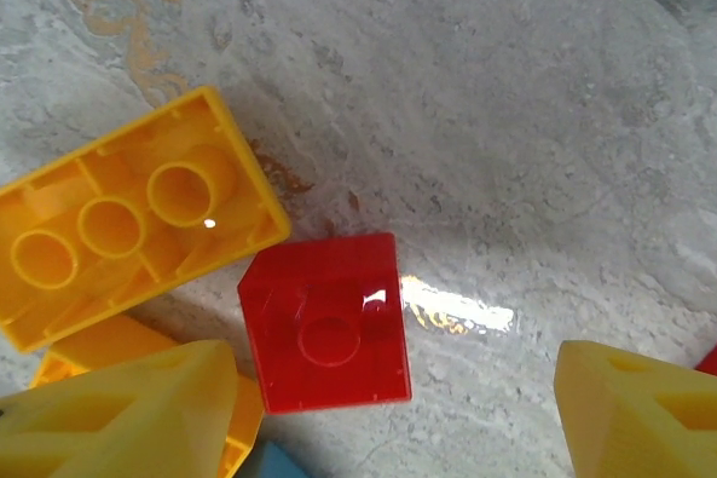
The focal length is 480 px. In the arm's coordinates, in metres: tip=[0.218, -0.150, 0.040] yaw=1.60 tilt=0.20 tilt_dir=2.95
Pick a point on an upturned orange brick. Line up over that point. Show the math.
Upturned orange brick: pixel (122, 217)
Going straight down, the gripper lands at: (393, 347)
Offset right in the image: about -0.053 m
Offset up in the image: about 0.029 m
Image right, in the arm's axes = (cos(yaw), sin(yaw)) = (cos(1.60), sin(1.60)) = (-0.029, 1.000)
Image up, in the arm's axes = (-sin(yaw), cos(yaw)) = (-1.000, -0.029)
Move = offset right * image right + offset up * image up = -0.053 * (-0.029, 1.000) + 0.029 * (-1.000, -0.029) = (-0.027, -0.054) m
Goal = tip + move = (0.218, -0.150) + (-0.027, -0.054) = (0.191, -0.204) m
Length of the move = sqrt((-0.027)^2 + (-0.054)^2) = 0.060 m
Lined up before moving (within 0.02 m)? 0.060 >= 0.02, so no
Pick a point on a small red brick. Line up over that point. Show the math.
Small red brick: pixel (330, 321)
Going straight down, the gripper lands at: (393, 347)
Offset right in the image: about -0.013 m
Offset up in the image: about 0.007 m
Image right, in the arm's axes = (cos(yaw), sin(yaw)) = (cos(1.60), sin(1.60)) = (-0.029, 1.000)
Image up, in the arm's axes = (-sin(yaw), cos(yaw)) = (-1.000, -0.029)
Move = offset right * image right + offset up * image up = -0.013 * (-0.029, 1.000) + 0.007 * (-1.000, -0.029) = (-0.007, -0.013) m
Goal = tip + move = (0.218, -0.150) + (-0.007, -0.013) = (0.211, -0.163) m
Length of the move = sqrt((-0.007)^2 + (-0.013)^2) = 0.015 m
Lined up before moving (within 0.02 m)? 0.015 < 0.02, so yes
